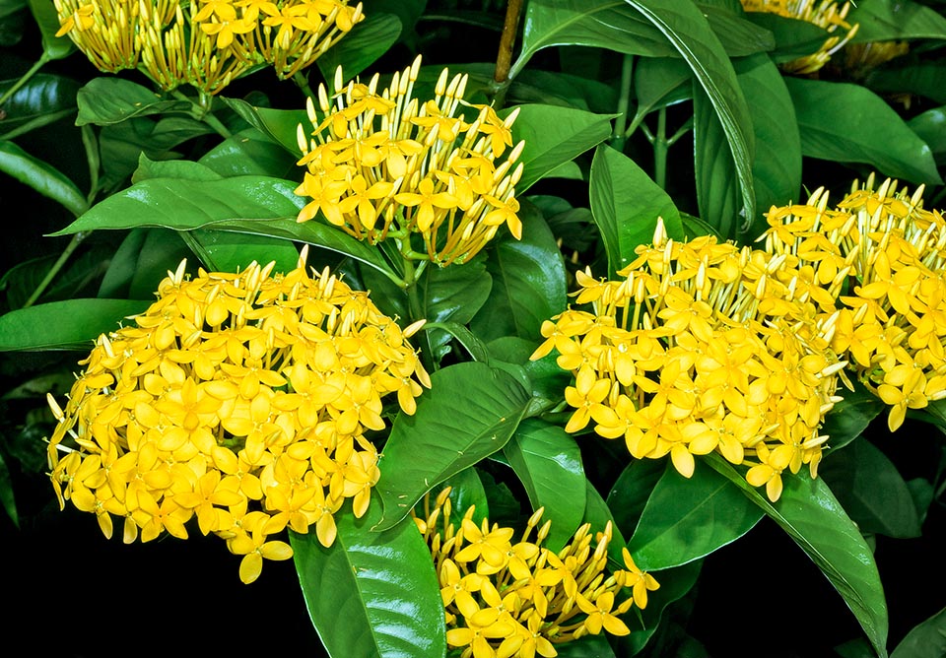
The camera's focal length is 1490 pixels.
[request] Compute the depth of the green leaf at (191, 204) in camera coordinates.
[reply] Around 47.6 centimeters.
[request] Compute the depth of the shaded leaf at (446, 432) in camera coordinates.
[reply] Around 47.3 centimeters.
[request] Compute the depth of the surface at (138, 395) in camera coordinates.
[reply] Around 44.0 centimeters.
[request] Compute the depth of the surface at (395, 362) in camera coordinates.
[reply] Around 46.0 centimeters.
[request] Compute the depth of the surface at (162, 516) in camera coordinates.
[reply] Around 44.2 centimeters.
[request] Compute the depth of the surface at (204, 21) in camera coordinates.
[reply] Around 52.7 centimeters.
